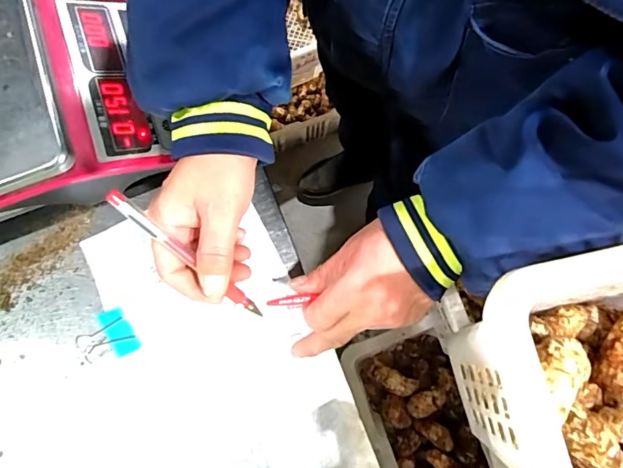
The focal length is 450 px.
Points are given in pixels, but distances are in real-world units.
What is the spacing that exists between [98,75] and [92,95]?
0.02 metres

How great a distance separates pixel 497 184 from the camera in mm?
257

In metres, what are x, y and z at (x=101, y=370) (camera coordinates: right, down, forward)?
(-0.170, 0.110, 0.370)

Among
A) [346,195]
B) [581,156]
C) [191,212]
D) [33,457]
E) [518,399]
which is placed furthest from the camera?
[346,195]

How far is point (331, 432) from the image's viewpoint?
14.22 inches

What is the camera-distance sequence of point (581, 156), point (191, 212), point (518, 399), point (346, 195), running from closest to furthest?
1. point (518, 399)
2. point (581, 156)
3. point (191, 212)
4. point (346, 195)

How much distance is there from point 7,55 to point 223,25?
0.17 meters

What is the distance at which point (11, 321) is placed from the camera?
0.38 metres

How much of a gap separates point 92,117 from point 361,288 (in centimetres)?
24.1

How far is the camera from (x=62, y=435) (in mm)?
355

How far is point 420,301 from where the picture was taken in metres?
0.32

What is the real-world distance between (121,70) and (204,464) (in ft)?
1.05

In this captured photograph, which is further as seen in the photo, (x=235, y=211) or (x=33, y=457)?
(x=33, y=457)

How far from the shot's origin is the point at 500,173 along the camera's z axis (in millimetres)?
260

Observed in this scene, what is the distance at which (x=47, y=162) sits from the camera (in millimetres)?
301

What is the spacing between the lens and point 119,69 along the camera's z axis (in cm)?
37.2

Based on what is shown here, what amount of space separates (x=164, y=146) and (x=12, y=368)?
220 mm

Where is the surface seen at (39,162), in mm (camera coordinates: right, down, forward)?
(-183, -48, 300)

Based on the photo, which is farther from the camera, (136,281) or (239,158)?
(136,281)

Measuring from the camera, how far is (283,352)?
372 mm

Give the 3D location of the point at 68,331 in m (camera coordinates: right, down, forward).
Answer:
(-0.202, 0.081, 0.377)

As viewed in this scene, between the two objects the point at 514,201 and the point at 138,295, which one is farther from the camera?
the point at 138,295

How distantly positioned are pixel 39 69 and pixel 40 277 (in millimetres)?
176
